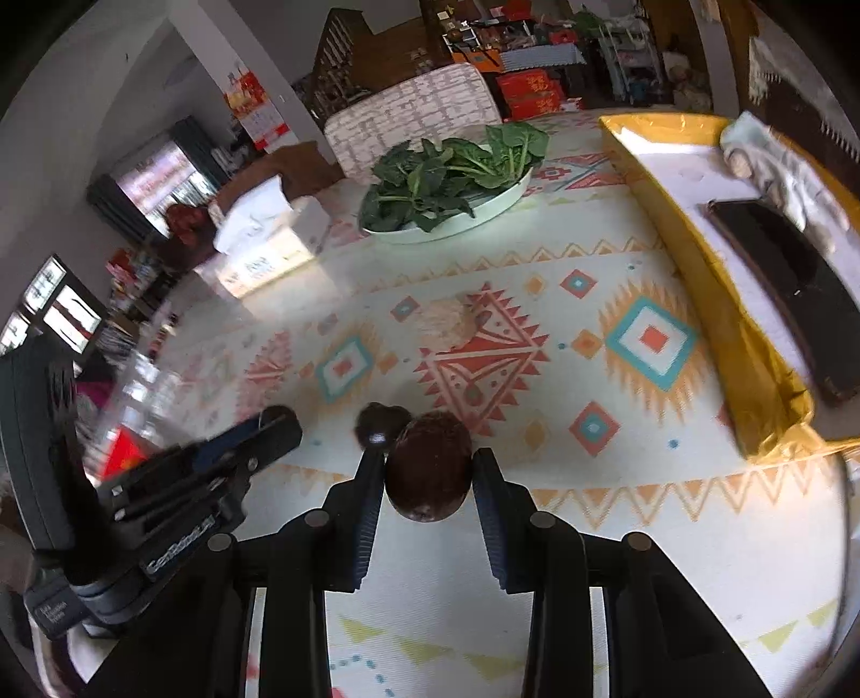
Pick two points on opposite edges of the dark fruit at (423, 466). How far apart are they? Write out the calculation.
Actual span: about 3.0 cm
Endpoints: (386, 466), (471, 466)
Span in pixels = 471 - 386 = 85 px
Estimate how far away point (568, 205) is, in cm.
21.4
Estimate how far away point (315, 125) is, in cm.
204.1
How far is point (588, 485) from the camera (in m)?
0.112
